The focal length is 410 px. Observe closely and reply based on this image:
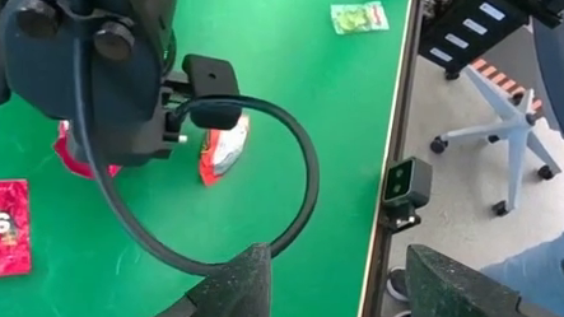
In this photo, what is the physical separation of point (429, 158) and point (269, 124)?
1.303m

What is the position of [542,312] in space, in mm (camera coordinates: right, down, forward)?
(44, 26, 65)

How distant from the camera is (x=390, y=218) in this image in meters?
0.435

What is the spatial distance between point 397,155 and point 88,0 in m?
0.377

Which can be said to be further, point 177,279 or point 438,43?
point 438,43

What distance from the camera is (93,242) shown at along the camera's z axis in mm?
330

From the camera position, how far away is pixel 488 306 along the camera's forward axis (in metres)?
0.067

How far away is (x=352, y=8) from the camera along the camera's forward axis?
0.528m

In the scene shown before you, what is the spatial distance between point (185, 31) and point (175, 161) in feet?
0.462

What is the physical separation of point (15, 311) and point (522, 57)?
2.163 meters

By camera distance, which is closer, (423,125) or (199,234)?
(199,234)

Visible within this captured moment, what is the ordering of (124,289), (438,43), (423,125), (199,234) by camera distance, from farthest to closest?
(423,125), (438,43), (199,234), (124,289)

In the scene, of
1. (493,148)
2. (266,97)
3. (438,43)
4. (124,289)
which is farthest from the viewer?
(493,148)

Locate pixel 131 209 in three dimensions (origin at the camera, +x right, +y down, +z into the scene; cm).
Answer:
(-12.5, 4.3, 34.9)

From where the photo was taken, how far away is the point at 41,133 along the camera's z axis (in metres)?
0.346

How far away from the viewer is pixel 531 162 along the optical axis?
1799 mm

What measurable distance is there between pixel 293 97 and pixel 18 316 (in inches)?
12.22

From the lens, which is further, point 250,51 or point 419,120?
point 419,120

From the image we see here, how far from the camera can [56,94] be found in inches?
7.62

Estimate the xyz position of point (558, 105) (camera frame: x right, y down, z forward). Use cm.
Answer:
(86.6, -16.8, 125.5)

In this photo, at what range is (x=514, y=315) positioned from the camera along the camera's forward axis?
0.064 m

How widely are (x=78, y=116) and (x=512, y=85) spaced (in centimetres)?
210.2

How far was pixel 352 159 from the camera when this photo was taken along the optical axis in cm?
44.8
